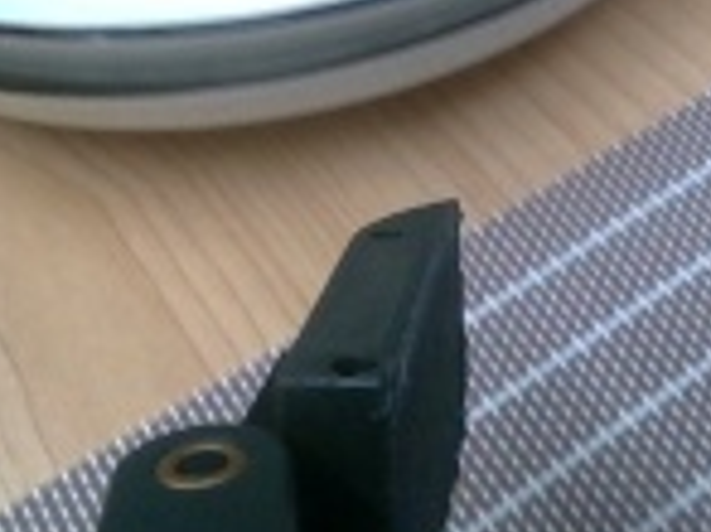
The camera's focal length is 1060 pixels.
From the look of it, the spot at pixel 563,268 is 149mm from the camera.
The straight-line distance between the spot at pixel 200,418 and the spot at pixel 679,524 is 64mm.
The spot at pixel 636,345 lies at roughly 140mm from the camera.
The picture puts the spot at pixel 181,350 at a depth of 152mm.
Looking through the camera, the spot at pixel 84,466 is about 144mm away.
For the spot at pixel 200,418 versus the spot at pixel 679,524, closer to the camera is the spot at pixel 679,524.
